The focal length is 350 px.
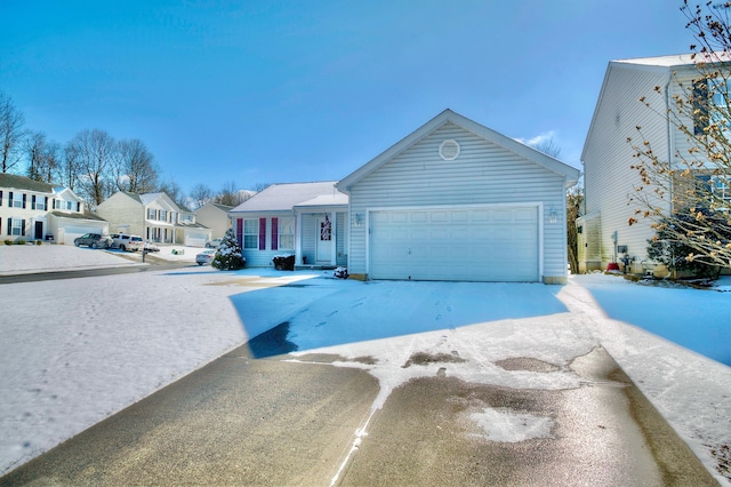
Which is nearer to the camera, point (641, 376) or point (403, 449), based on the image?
point (403, 449)

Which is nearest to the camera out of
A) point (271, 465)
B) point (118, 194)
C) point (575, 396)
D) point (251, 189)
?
point (271, 465)

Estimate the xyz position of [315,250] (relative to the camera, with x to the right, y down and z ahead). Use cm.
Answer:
(-237, 35, 1650)

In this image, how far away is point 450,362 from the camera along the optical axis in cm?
432

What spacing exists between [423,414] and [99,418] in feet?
9.26

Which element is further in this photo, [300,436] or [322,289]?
[322,289]

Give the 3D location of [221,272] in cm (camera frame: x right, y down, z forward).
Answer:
(-655, 132, 1570)

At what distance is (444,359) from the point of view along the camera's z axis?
14.5 ft

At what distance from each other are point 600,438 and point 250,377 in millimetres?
3402

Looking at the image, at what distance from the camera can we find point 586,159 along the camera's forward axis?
2005 centimetres

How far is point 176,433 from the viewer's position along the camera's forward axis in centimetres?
279

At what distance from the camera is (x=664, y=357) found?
4.28m

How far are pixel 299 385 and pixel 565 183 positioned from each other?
9.65 metres

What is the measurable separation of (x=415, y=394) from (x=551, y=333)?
3123 mm

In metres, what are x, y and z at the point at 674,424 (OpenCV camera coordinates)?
(2.48, 1.45, 2.78)

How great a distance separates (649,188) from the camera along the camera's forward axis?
41.6ft

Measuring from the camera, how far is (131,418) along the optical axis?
304 centimetres

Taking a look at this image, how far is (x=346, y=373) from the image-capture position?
13.4 ft

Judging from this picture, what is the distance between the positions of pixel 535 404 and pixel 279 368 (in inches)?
112

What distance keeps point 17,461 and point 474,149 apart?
36.0 feet

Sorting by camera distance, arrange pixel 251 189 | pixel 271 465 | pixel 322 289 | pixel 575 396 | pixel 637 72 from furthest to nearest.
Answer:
pixel 251 189 → pixel 637 72 → pixel 322 289 → pixel 575 396 → pixel 271 465

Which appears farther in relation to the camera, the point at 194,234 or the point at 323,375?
the point at 194,234

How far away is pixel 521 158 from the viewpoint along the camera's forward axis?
1030 centimetres
